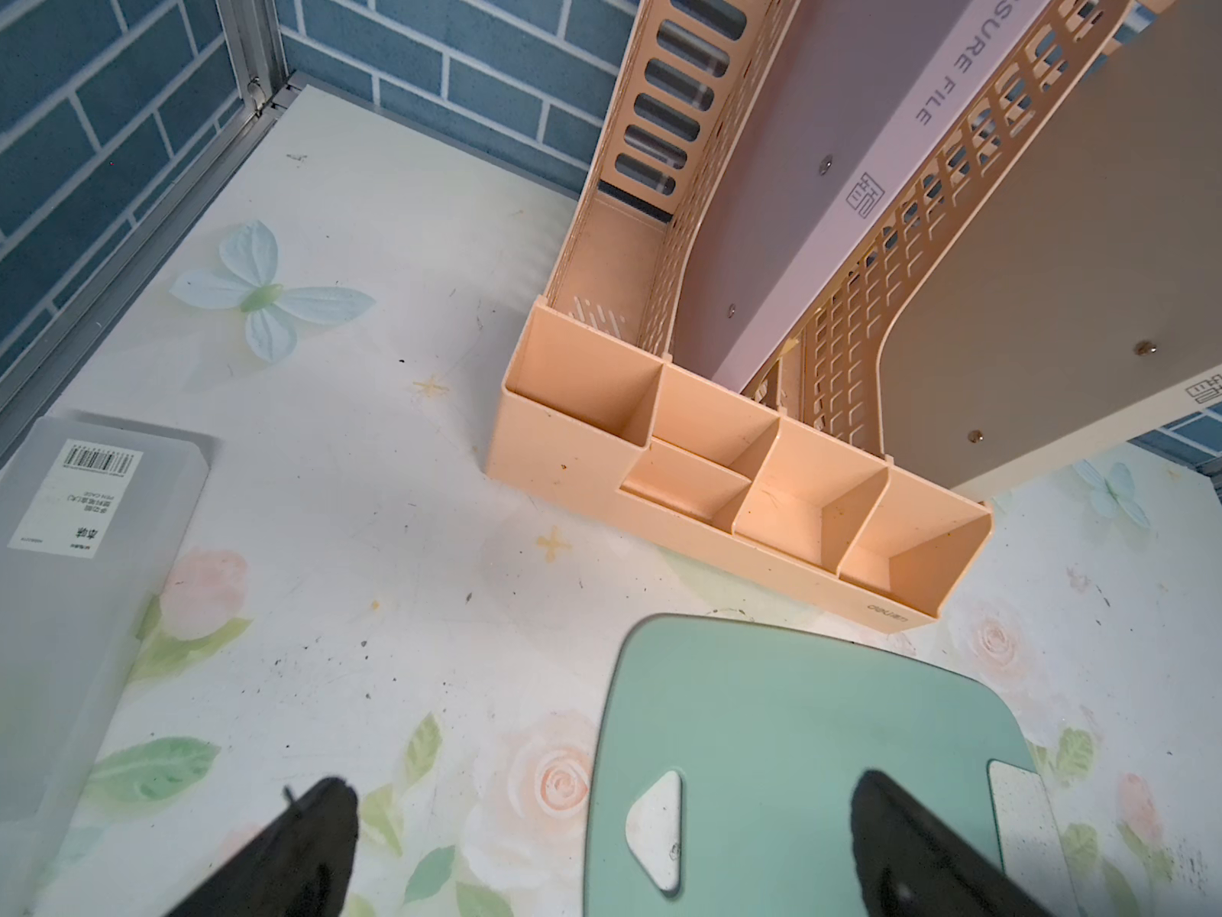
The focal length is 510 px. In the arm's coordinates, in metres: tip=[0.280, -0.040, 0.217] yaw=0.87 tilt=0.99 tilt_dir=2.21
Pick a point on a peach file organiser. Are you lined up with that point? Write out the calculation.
Peach file organiser: pixel (702, 463)
Going straight down, the gripper lands at: (469, 782)
Gap right in the image ≈ 0.114 m
Gap up in the image ≈ 0.163 m
Image right, in the arm's axes = (cos(yaw), sin(yaw)) = (cos(0.87), sin(0.87)) = (0.645, 0.764)
Image up, in the arm's axes = (-sin(yaw), cos(yaw)) = (-0.764, 0.645)
Move = gap right · image right + gap up · image up = 0.114 · (0.645, 0.764) + 0.163 · (-0.764, 0.645) = (-0.051, 0.192) m
New position = tip + move = (0.280, -0.040) + (-0.051, 0.192) = (0.229, 0.152) m
Distance to move = √((-0.051)² + 0.192²) = 0.199 m
Lined up (within 0.02 m)? 0.199 ≥ 0.02, so no
